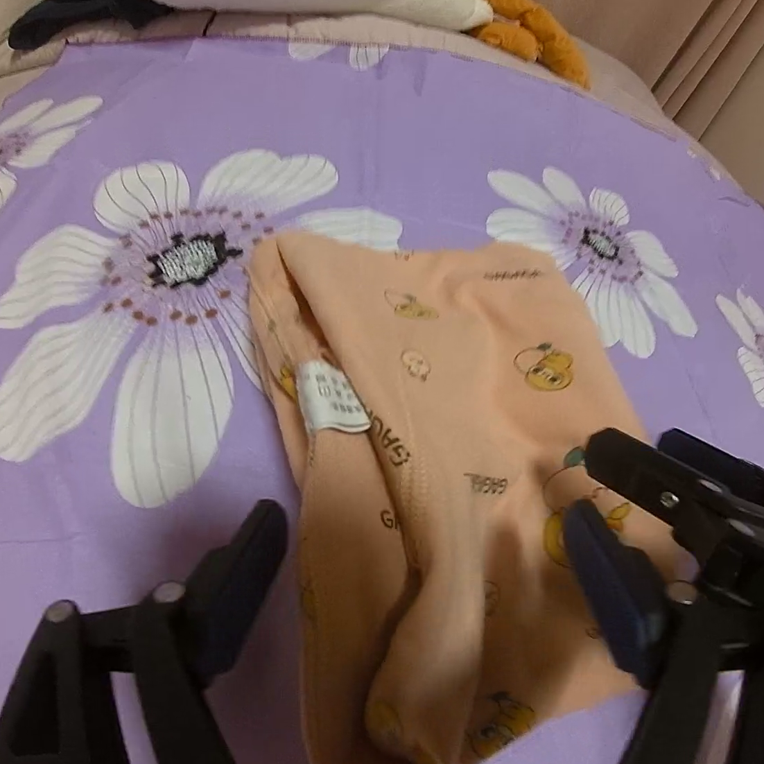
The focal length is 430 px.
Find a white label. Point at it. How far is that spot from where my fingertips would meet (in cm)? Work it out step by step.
Where the fingertips would meet: pixel (430, 506), depth ≈ 13.1 cm
White label: pixel (329, 395), depth ≈ 13.7 cm
Ahead = object depth - fingertip depth = 13.7 - 13.1 = 0.6 cm
Right of the fingertips ≈ -3.3 cm
Down from the fingertips ≈ -3.5 cm
Straight-line distance = √(ahead² + right² + down²) = √(0.6² + (-3.3)² + (-3.5)²) = 4.8 cm
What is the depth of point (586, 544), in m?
0.093
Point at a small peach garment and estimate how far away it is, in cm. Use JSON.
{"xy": [457, 440], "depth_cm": 15.1}
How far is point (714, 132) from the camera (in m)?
1.107
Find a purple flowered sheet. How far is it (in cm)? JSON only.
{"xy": [83, 496], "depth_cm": 12.0}
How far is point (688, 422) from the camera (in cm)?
26.9
